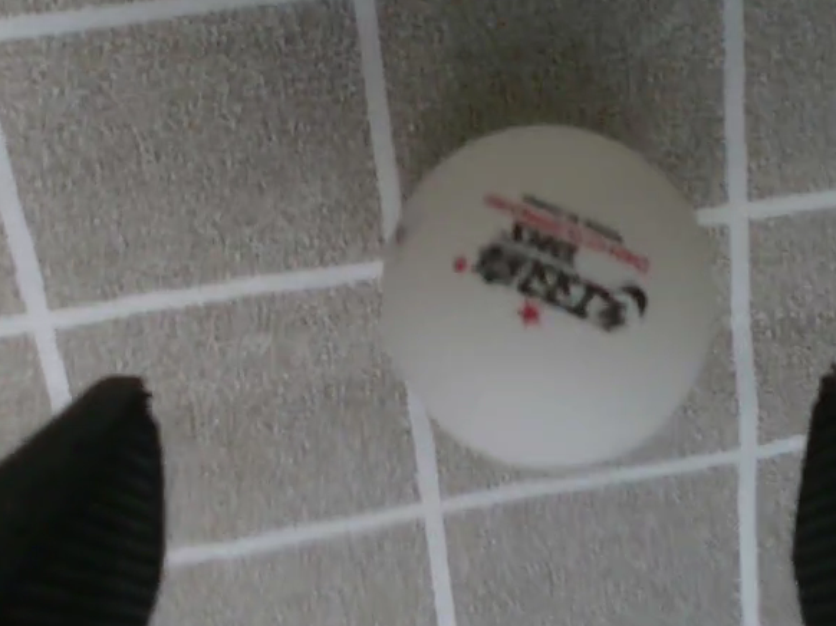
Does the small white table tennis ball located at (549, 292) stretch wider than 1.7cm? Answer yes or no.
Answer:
yes
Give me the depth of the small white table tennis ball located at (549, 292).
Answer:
14.4cm
